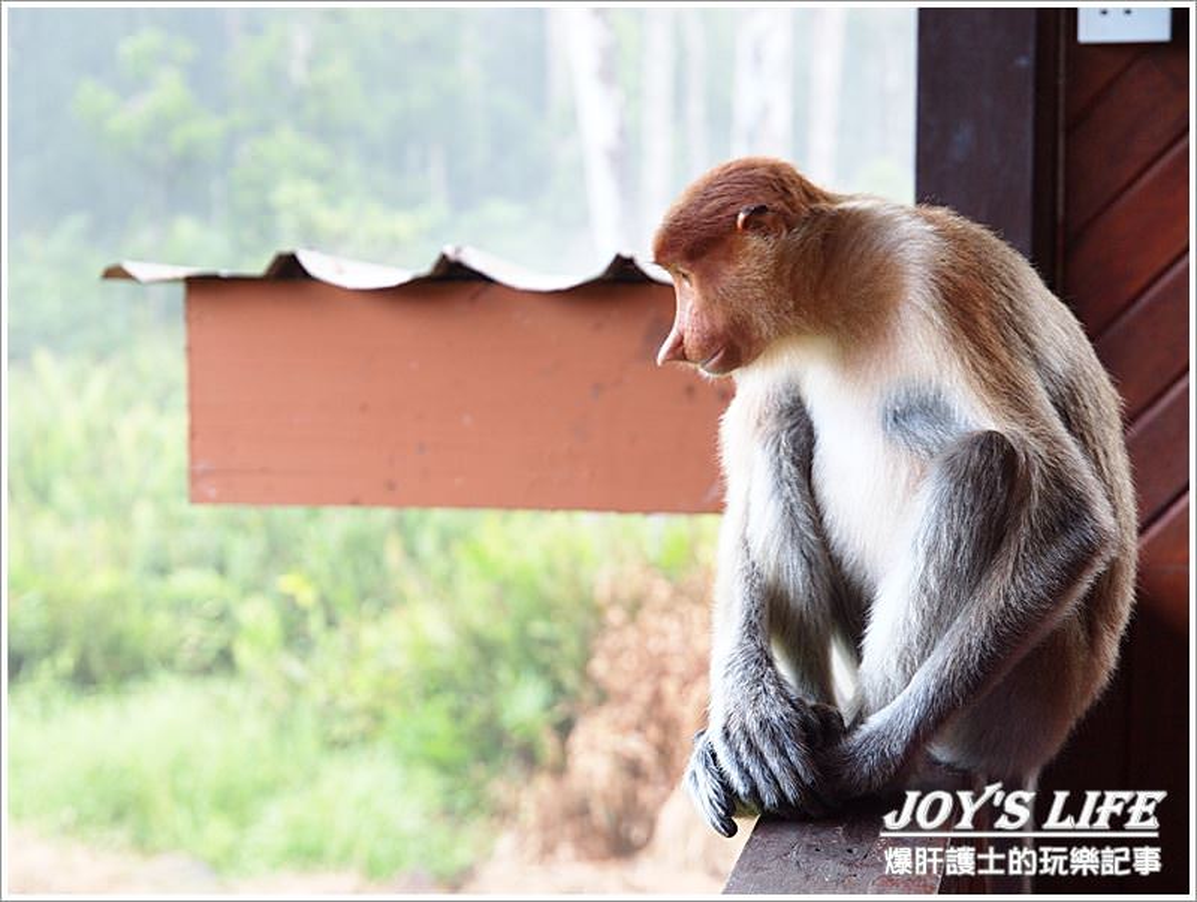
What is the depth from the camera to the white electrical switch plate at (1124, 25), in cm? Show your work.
Edge pixels: (1076, 25), (1172, 25)
True span across the view ≈ 24.5 cm
Apparent span = 1172 - 1076 = 96 px
Focal length ≈ 1570 px
Depth = focal length · true span / apparent span = 1570 · 24.5 / 96 = 400.7 cm
